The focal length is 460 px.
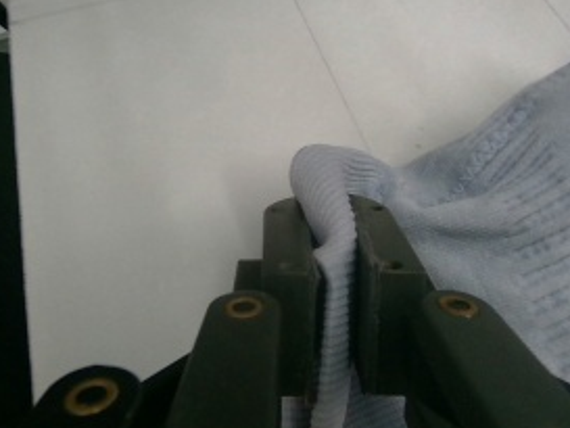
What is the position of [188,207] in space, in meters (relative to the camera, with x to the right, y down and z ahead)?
(-0.029, -0.002, 0.139)

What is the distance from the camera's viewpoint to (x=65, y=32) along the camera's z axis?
17.0cm

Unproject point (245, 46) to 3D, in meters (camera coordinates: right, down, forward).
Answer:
(-0.015, -0.061, 0.166)

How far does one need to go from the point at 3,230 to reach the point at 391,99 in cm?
18.0

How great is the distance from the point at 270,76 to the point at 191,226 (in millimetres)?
62

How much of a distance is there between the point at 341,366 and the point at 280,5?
14.2cm

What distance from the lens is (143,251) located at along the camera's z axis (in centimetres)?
13.3

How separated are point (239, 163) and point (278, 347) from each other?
0.092m

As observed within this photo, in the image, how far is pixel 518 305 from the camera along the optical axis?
90 mm

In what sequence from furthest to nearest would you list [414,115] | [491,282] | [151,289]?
[414,115]
[151,289]
[491,282]

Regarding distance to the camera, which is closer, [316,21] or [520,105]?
[520,105]

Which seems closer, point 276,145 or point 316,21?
point 276,145

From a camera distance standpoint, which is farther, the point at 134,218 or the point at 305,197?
the point at 134,218

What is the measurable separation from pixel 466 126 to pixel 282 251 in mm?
98

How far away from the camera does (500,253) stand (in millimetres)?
94

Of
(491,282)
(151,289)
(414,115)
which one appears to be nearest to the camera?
(491,282)

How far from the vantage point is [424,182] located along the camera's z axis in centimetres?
11.6

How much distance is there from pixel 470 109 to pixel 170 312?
11.7 centimetres

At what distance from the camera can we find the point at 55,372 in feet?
0.391

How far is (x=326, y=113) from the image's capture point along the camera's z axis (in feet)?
0.502

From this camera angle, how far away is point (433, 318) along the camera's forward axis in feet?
0.213

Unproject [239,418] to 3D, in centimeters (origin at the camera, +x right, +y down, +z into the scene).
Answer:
(-0.5, 2.2, 4.9)

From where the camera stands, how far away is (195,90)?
0.516ft
